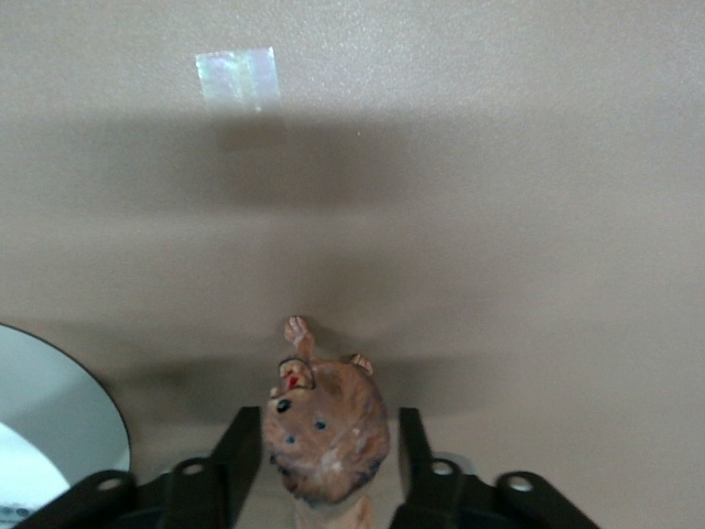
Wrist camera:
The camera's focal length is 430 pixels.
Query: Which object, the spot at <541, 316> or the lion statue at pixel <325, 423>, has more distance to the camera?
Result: the spot at <541, 316>
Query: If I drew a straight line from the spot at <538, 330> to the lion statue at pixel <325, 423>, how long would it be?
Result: 11 centimetres
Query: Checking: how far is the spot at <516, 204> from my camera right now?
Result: 15 centimetres
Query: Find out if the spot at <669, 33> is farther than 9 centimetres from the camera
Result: yes
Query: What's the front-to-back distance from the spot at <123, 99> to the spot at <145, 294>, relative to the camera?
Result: 2 centimetres
